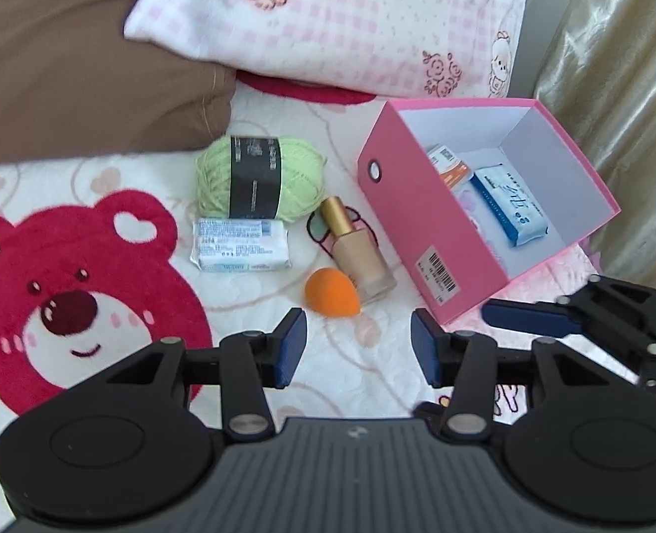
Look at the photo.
I'd like the distance from the camera to the surface at (346, 337).
32.4cm
Estimate the camera's range to the surface at (120, 290).
27.9cm
Quick one: depth of the surface at (103, 303)?
26.8cm
